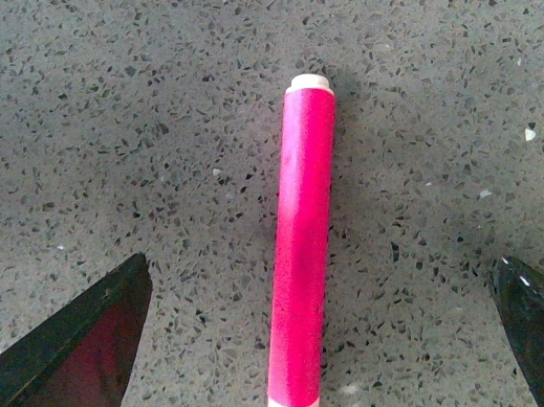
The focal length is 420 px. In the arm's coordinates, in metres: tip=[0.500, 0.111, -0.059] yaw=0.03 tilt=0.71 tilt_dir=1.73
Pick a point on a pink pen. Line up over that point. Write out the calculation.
Pink pen: at (303, 213)
Spot straight below the gripper: (313, 265)
Offset right in the image ~ -0.004 m
Offset up in the image ~ 0.014 m
Image right, in the arm's axes = (cos(yaw), sin(yaw)) = (cos(0.03), sin(0.03)) = (1.000, 0.030)
Image up, in the arm's axes = (-sin(yaw), cos(yaw)) = (-0.030, 1.000)
Move = offset right * image right + offset up * image up = -0.004 * (1.000, 0.030) + 0.014 * (-0.030, 1.000) = (-0.004, 0.014) m
Target = tip + move = (0.500, 0.111) + (-0.004, 0.014) = (0.496, 0.125) m
Distance to move = sqrt((-0.004)**2 + 0.014**2) = 0.015 m
Lined up already (within 0.02 m)? 0.015 < 0.02, so yes
